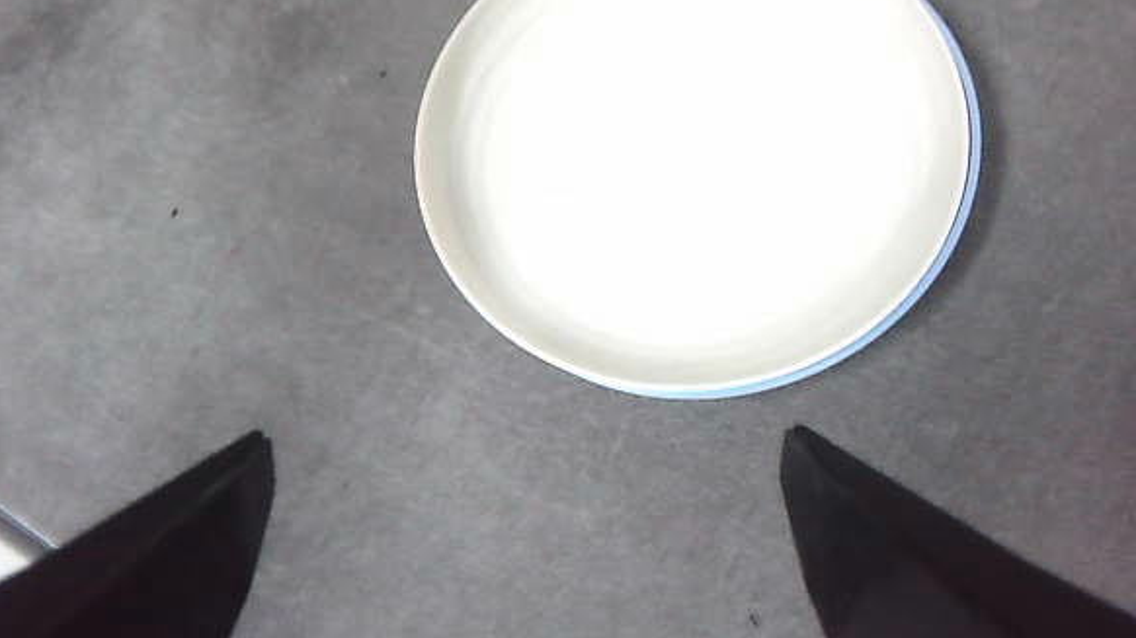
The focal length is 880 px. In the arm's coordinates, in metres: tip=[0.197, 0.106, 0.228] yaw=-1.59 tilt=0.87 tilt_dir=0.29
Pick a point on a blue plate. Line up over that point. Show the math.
Blue plate: at (963, 170)
Going straight down, the gripper lands at: (730, 586)
Error right in the picture ≈ 0.093 m
Error up in the picture ≈ 0.132 m
Picture right, in the arm's axes = (cos(yaw), sin(yaw)) = (cos(-1.59), sin(-1.59)) = (-0.019, -1.000)
Picture up, in the arm's axes = (-sin(yaw), cos(yaw)) = (1.000, -0.019)
Move = error right × picture right + error up × picture up = 0.093 × (-0.019, -1.000) + 0.132 × (1.000, -0.019) = (0.130, -0.096) m
New position = tip + move = (0.197, 0.106) + (0.130, -0.096) = (0.327, 0.010) m
Distance to move = √(0.130² + (-0.096)²) = 0.162 m
Already lined up (within 0.02 m)? 0.162 ≥ 0.02, so no
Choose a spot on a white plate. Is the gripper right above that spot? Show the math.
White plate: at (693, 143)
Going straight down, the gripper lands at: (730, 586)
Error right in the picture ≈ 0.002 m
Error up in the picture ≈ 0.167 m
Picture right, in the arm's axes = (cos(yaw), sin(yaw)) = (cos(-1.59), sin(-1.59)) = (-0.019, -1.000)
Picture up, in the arm's axes = (-sin(yaw), cos(yaw)) = (1.000, -0.019)
Move = error right × picture right + error up × picture up = 0.002 × (-0.019, -1.000) + 0.167 × (1.000, -0.019) = (0.167, -0.005) m
New position = tip + move = (0.197, 0.106) + (0.167, -0.005) = (0.364, 0.101) m
Distance to move = √(0.167² + (-0.005)²) = 0.167 m
Lined up (within 0.02 m)? 0.167 ≥ 0.02, so no
